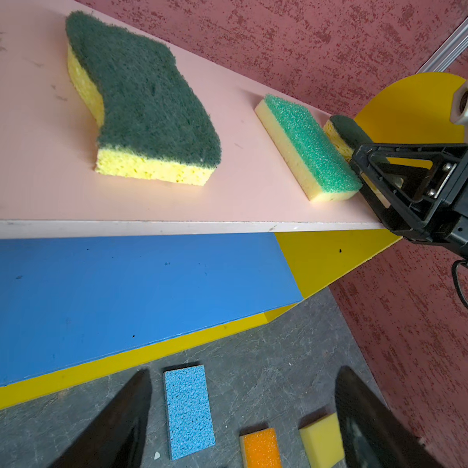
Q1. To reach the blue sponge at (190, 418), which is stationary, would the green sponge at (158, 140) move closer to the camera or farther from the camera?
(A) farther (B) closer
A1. (A) farther

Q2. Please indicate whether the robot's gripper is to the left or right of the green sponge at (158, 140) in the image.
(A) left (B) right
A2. (B) right

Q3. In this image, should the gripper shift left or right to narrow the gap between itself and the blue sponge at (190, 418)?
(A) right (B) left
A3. (B) left

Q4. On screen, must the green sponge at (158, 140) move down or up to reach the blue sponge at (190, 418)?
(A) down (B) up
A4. (A) down

